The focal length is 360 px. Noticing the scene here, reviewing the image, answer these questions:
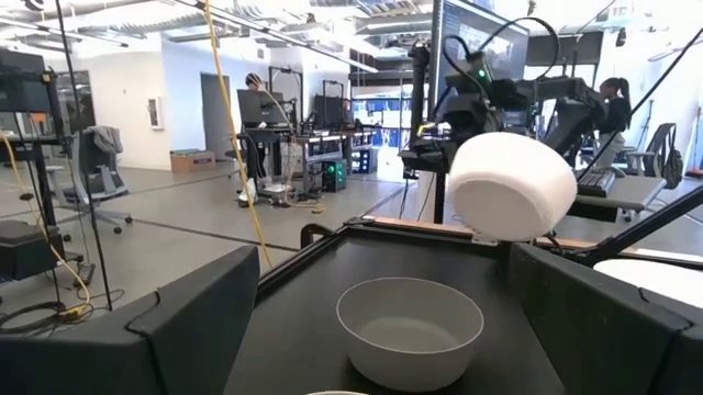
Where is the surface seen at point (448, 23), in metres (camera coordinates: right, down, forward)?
(0.325, -0.611, 1.217)

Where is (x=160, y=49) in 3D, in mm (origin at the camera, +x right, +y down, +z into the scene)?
(-3136, -2450, 5712)

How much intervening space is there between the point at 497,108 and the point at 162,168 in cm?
666.5

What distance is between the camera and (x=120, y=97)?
5.93 metres

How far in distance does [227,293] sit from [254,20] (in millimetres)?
5962

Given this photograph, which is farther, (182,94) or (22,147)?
(182,94)

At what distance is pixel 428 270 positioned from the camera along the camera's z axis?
645mm

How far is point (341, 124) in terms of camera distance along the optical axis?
5385 millimetres

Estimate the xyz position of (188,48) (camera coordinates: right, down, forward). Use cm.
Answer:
(-283.6, -260.1, 602.9)

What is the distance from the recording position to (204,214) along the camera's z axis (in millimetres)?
4131

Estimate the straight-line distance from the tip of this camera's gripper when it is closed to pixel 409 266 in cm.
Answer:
56.9

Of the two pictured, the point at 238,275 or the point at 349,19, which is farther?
the point at 349,19

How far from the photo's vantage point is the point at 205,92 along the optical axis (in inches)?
250.98

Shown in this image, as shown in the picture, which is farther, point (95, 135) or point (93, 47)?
point (93, 47)

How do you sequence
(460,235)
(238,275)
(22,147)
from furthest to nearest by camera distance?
(22,147) → (460,235) → (238,275)

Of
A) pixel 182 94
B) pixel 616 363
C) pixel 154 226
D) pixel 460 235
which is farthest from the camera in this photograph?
pixel 182 94

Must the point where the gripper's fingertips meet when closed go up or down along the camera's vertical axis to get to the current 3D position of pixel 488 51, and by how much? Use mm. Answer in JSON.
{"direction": "up", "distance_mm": 613}

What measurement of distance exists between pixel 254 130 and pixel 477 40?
3.63 m

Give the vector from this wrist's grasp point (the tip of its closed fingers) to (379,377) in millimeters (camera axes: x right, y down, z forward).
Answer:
(15, 158, 244)

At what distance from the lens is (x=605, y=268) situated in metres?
0.52

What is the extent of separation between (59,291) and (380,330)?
271.1cm

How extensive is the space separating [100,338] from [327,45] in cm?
600.5

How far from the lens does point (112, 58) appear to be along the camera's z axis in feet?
18.97

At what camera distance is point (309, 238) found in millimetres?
799

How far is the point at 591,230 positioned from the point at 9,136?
125.27 inches

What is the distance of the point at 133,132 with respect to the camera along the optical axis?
6.06 meters

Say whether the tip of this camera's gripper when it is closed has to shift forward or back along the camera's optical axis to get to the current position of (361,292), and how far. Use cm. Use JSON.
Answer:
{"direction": "forward", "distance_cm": 33.8}
